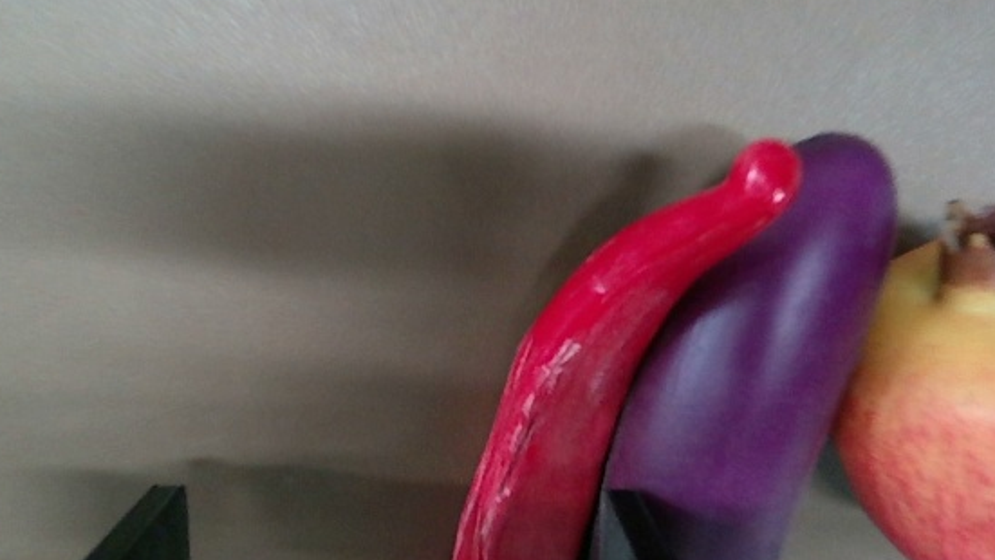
If the chili at pixel [580, 412] stays put and the eggplant at pixel [761, 358] is nudged so they touch, which way is the eggplant at pixel [761, 358] nudged, left or right, as the camera sees it?
left
Using only one horizontal arrow key, which one, left or right, walks a crosshair from the chili at pixel [580, 412] onto the eggplant at pixel [761, 358]?
right
